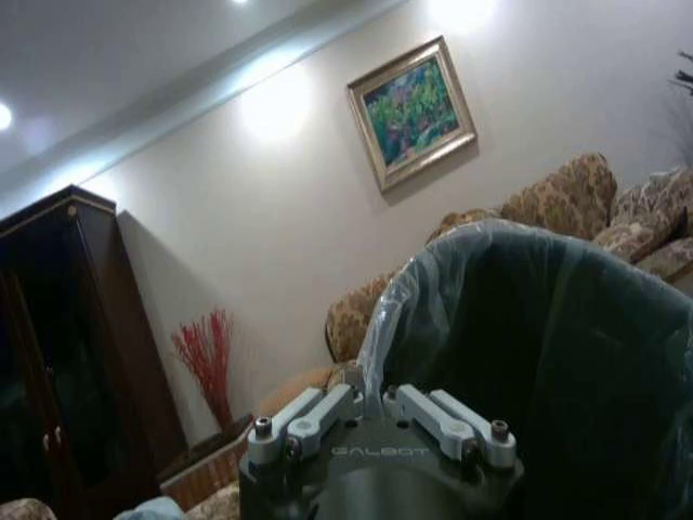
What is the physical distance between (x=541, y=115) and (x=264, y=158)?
2097 millimetres

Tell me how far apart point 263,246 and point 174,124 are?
94.8cm

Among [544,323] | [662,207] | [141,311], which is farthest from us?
[141,311]

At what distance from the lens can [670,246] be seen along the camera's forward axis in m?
1.726

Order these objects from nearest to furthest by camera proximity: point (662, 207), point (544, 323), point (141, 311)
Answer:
point (544, 323) < point (662, 207) < point (141, 311)

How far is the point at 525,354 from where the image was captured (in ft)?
0.942

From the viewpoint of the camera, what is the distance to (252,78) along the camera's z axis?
8.575ft

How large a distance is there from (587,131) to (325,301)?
219.8 cm

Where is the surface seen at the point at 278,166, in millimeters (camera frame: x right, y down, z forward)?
(-530, -534, 2589)

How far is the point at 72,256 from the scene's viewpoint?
2.098m

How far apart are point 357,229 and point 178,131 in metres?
1.427

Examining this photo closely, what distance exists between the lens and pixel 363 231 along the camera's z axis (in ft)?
8.441

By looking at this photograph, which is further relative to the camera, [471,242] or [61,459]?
[61,459]

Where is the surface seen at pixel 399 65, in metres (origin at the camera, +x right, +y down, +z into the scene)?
(0.355, -1.098, 2.607)

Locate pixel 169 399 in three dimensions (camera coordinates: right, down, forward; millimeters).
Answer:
(-1249, 701, 2413)

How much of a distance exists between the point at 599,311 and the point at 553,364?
45 mm

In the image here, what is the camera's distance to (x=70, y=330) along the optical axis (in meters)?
2.084

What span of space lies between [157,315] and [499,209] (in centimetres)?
242.5

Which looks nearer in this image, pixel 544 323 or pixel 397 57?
pixel 544 323

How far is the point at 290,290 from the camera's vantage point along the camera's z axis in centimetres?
252.9

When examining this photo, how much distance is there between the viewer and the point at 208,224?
255.0 centimetres

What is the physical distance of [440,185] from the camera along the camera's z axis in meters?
2.609
